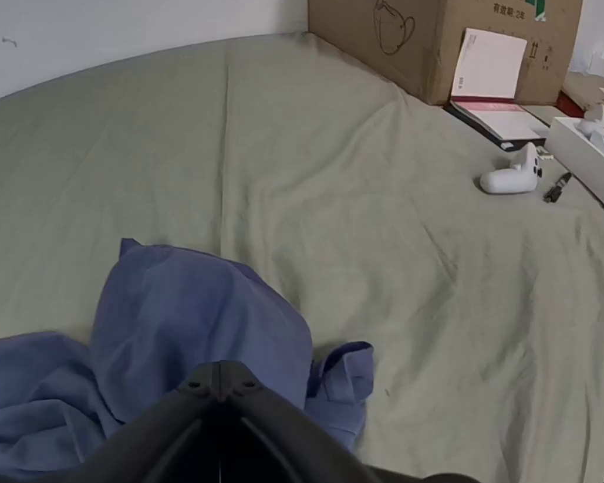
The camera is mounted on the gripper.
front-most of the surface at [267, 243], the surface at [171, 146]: the surface at [267, 243]
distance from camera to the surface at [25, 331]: 21.9 centimetres
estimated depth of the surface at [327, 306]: 27.6 centimetres
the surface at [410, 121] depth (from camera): 51.1 centimetres
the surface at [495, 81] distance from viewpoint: 58.6 centimetres
